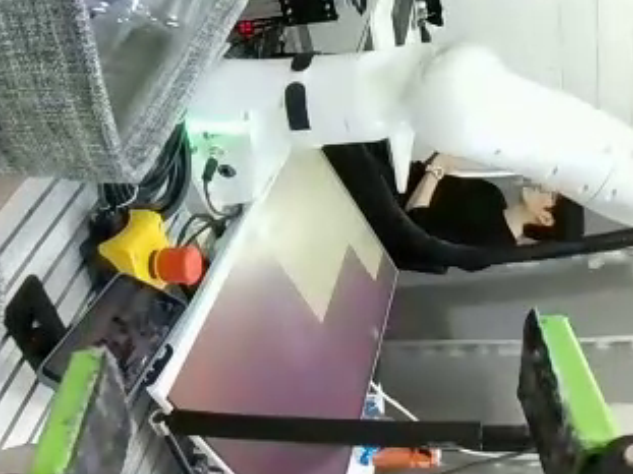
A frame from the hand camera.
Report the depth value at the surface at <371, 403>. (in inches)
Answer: It's about 48.8 inches away.
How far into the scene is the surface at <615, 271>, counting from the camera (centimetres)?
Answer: 347.9 centimetres, roughly.
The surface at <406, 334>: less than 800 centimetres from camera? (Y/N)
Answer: Y
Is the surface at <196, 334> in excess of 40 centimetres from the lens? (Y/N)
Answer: Y
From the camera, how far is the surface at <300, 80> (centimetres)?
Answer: Approximately 83.9 centimetres.
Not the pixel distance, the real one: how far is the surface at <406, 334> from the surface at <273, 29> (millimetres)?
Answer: Best guess: 1874 millimetres.
